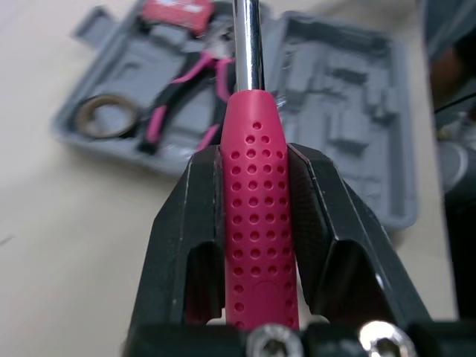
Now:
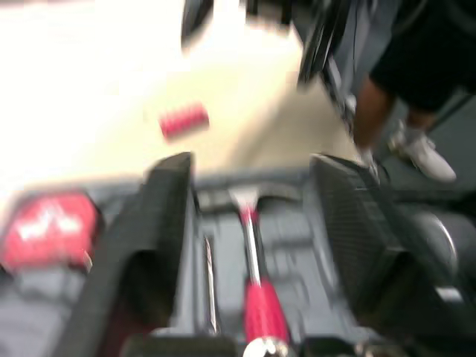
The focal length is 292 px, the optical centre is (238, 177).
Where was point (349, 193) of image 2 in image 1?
on the gripper
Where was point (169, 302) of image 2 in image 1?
on the gripper
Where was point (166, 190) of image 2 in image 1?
on the gripper
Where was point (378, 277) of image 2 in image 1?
on the gripper
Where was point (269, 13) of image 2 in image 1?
out of view
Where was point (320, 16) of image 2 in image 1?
out of view
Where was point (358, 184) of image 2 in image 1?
on the gripper
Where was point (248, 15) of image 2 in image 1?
out of view
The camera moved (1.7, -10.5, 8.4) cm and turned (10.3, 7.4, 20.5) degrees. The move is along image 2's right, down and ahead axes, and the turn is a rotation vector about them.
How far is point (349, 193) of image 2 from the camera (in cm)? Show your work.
Match in image 1: it moves with the camera, so can't triangulate
Depth: about 7.1 cm
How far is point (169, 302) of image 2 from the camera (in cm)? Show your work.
Match in image 1: it moves with the camera, so can't triangulate
Depth: about 7.1 cm
